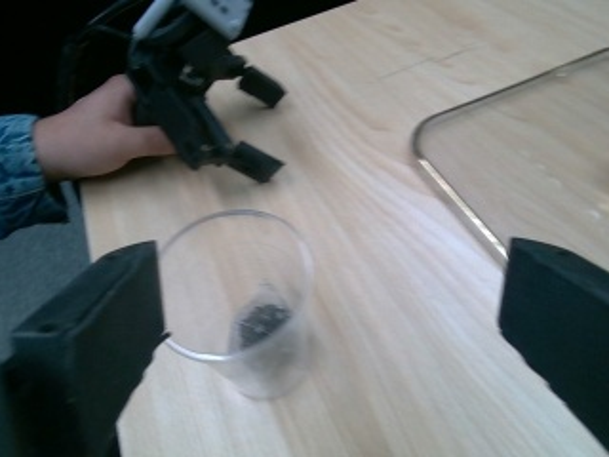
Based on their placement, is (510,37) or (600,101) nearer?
(600,101)

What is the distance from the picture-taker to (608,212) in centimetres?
27.7

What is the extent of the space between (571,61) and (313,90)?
9.21 inches

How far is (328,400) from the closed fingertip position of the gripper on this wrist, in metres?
0.141

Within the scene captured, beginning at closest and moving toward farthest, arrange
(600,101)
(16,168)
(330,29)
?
(16,168), (600,101), (330,29)

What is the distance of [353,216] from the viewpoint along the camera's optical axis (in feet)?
0.983

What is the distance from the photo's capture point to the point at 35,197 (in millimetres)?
316

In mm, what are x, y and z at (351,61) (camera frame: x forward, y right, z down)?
(421, 47, -170)

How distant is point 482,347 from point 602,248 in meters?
0.106

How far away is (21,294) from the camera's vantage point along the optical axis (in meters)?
1.089

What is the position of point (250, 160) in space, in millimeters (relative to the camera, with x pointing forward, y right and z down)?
(304, -40, -50)

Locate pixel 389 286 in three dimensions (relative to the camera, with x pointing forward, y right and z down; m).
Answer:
(0.261, 0.053, 0.037)

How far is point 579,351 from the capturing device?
0.244 feet

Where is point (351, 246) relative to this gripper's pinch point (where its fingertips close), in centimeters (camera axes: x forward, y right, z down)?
(17.1, 2.5, 0.6)

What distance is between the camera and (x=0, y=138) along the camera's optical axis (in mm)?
297

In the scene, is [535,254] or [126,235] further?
[126,235]

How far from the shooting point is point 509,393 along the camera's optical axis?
217 millimetres

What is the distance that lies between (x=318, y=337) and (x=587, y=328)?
7.30 inches

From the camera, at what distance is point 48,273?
3.681 ft

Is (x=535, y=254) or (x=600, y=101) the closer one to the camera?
(x=535, y=254)

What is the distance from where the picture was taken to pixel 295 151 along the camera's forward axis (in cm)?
34.8

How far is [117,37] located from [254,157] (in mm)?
128

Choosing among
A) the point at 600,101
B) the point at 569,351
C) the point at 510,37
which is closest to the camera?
the point at 569,351

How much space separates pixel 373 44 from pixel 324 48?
5.2 centimetres

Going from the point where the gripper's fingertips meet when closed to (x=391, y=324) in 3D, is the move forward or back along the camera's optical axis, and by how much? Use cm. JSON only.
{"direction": "forward", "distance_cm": 13.4}

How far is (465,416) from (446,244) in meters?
0.107

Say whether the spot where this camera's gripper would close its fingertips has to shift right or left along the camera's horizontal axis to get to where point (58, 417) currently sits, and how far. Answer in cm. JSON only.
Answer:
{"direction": "left", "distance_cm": 4.3}
